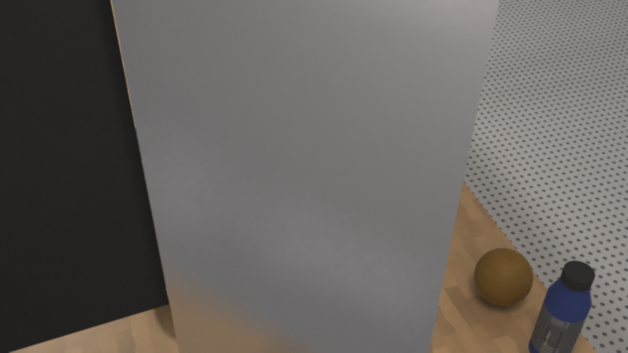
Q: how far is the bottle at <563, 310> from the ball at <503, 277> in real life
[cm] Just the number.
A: 9.0
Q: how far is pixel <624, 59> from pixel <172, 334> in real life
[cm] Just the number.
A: 238.3
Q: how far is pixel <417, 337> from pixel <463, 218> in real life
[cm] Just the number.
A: 35.7
